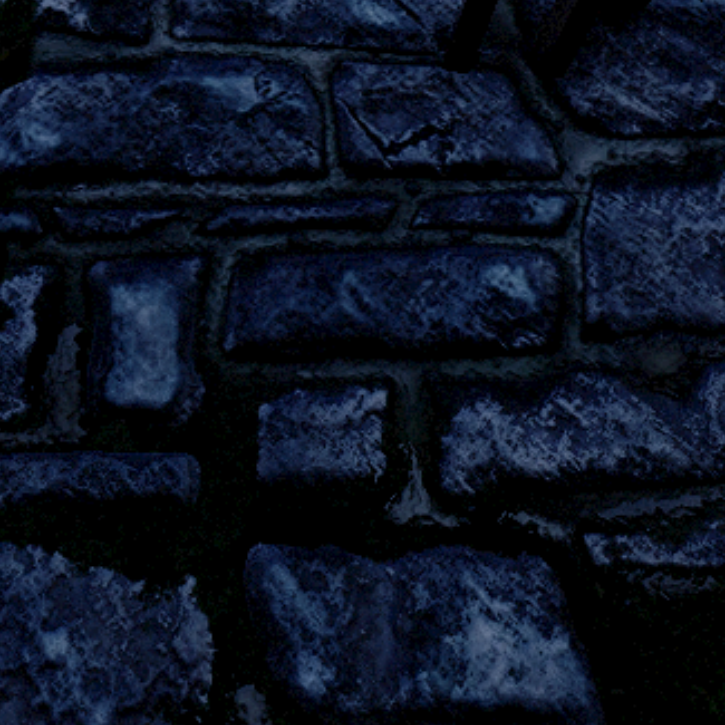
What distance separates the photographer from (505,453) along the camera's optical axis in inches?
82.2

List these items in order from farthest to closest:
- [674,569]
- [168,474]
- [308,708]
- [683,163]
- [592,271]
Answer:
[683,163] → [592,271] → [674,569] → [168,474] → [308,708]

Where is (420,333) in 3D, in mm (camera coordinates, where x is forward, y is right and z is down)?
(2184, 162, -96)

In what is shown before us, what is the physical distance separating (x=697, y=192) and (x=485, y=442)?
123cm

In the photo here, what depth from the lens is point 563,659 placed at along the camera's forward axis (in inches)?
75.4

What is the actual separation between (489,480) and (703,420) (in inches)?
26.6

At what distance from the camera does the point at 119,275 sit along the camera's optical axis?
209cm

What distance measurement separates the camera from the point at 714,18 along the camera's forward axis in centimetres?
293

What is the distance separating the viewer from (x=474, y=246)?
2332mm

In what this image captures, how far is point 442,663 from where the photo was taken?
1.86 metres

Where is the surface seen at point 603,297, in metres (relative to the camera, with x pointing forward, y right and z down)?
(2.34, 0.74, -0.22)

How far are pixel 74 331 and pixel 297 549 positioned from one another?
2.89 feet

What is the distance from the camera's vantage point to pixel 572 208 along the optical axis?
245 centimetres

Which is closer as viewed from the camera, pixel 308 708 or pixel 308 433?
pixel 308 708

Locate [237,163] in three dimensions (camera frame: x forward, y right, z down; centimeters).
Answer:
(231, -42, -67)

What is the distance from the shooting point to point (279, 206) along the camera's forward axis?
2.27 metres

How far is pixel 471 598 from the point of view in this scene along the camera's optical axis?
6.33 ft

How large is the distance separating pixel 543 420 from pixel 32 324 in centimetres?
150

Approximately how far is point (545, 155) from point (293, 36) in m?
1.02

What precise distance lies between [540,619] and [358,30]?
207 centimetres

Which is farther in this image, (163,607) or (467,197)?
(467,197)

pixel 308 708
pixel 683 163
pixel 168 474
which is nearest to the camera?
pixel 308 708

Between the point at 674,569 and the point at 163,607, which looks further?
the point at 674,569
